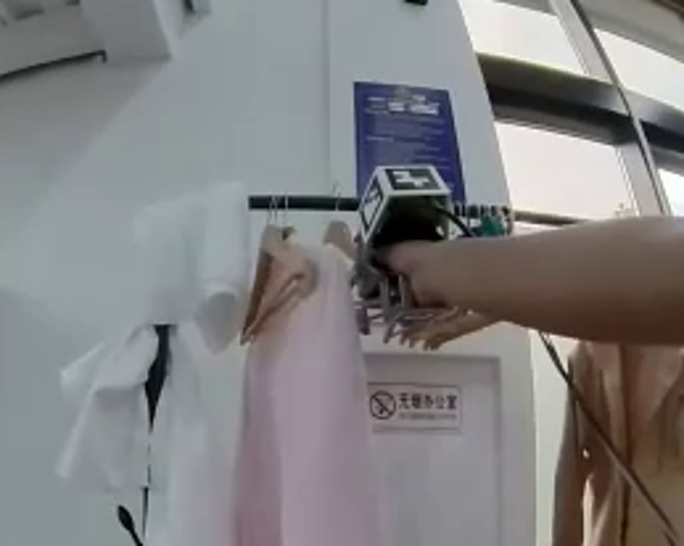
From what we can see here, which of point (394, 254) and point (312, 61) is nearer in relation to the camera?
point (394, 254)

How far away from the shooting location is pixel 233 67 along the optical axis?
1.296 meters

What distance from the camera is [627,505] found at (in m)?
0.574

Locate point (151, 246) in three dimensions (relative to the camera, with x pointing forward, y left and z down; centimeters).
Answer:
(57.5, 28.6, -4.8)

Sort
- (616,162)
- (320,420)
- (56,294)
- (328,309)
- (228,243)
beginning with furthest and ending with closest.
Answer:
(616,162)
(56,294)
(228,243)
(328,309)
(320,420)

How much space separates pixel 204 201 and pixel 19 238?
31.49 inches

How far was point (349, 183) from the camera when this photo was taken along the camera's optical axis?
43.23 inches

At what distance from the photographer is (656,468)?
1.844ft

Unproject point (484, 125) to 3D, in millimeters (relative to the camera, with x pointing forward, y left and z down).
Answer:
(1252, -447, -477)

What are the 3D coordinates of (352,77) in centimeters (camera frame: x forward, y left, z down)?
(128.3, -3.9, -63.4)

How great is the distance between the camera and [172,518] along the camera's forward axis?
429mm

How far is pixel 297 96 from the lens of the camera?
1.245m

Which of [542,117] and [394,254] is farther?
[542,117]

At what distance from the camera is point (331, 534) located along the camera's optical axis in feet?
1.039

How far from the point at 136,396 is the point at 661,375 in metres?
0.878

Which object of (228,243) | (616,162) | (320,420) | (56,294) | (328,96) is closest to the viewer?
(320,420)

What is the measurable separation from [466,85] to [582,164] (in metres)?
0.930

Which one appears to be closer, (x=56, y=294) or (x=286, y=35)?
(x=56, y=294)

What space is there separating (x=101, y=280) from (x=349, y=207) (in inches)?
27.51

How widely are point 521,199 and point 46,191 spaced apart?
5.889 feet

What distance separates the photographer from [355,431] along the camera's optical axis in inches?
14.46

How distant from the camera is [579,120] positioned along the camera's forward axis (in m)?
1.932

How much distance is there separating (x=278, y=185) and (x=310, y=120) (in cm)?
25.8
